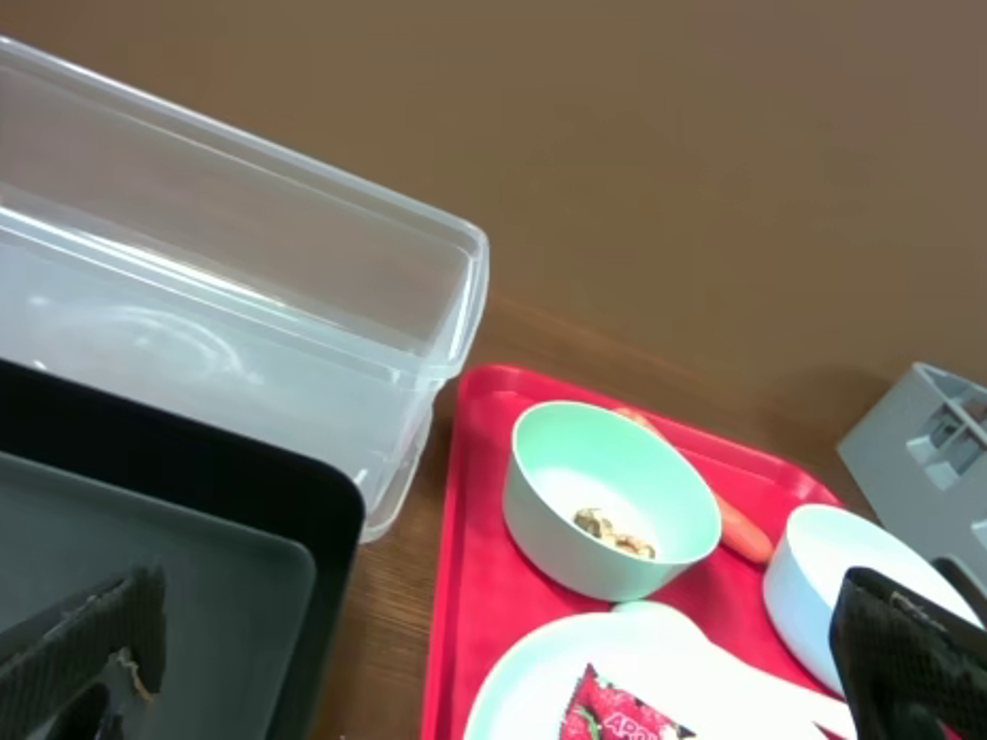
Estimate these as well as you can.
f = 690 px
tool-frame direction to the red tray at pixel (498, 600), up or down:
down
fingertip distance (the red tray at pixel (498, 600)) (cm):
24.2
